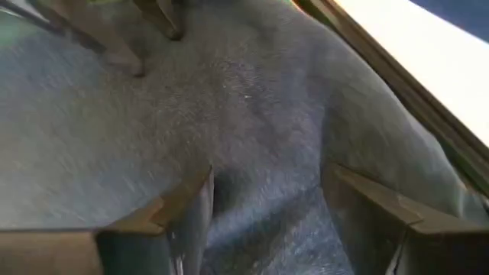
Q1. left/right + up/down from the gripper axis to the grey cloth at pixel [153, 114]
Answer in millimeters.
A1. Move the gripper 58 mm left and 22 mm up.

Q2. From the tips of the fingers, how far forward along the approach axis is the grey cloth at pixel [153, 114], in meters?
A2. Approximately 0.030 m.

